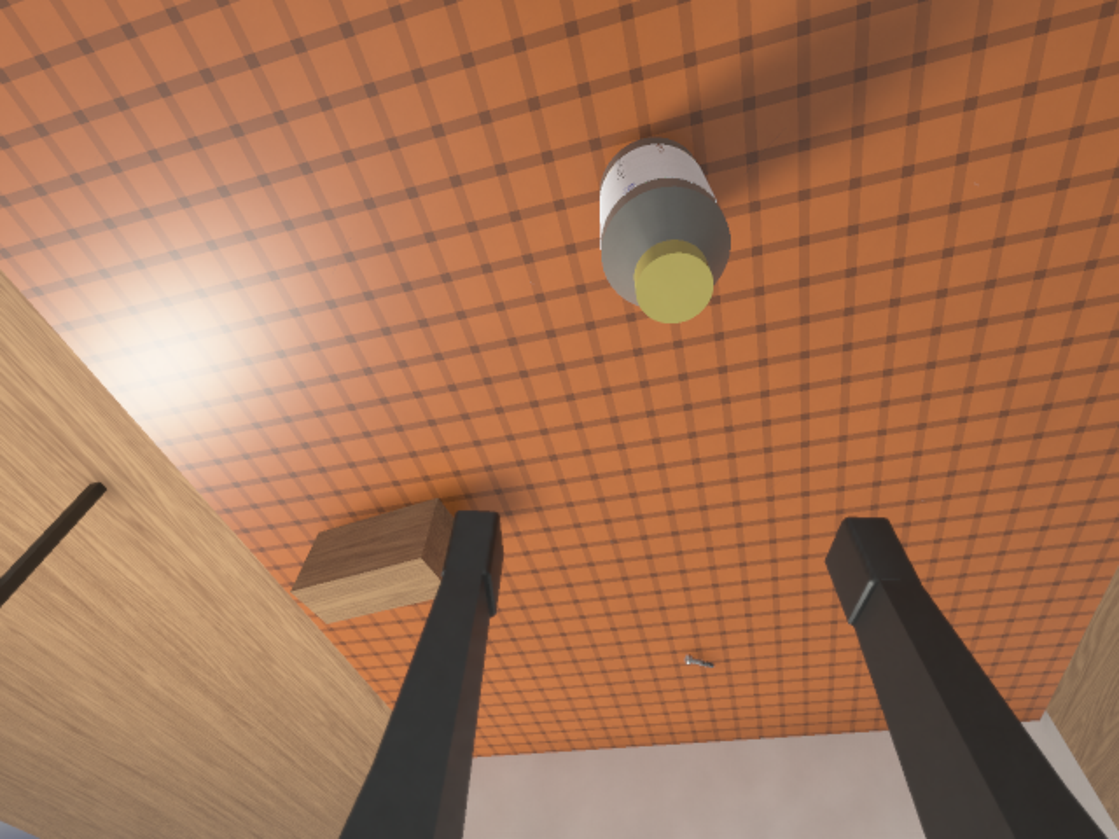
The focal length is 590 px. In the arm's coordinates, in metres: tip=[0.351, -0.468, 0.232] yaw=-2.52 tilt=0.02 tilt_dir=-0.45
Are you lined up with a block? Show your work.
Block: at (376, 563)
Going straight down, the gripper lands at: (632, 275)
Gap right in the image ≈ -0.177 m
Gap up in the image ≈ -0.259 m
Image right, in the arm's axes = (cos(yaw), sin(yaw)) = (cos(-2.52), sin(-2.52)) = (-0.813, -0.582)
Image up, in the arm's axes = (-sin(yaw), cos(yaw)) = (0.582, -0.813)
Move = gap right · image right + gap up · image up = -0.177 · (-0.813, -0.582) + (-0.259) · (0.582, -0.813) = (-0.007, 0.314) m
Goal = tip + move = (0.351, -0.468) + (-0.007, 0.314) = (0.344, -0.154) m
Length of the move = √((-0.007)² + 0.314²) = 0.314 m
Lined up (within 0.02 m)? 0.314 ≥ 0.02, so no
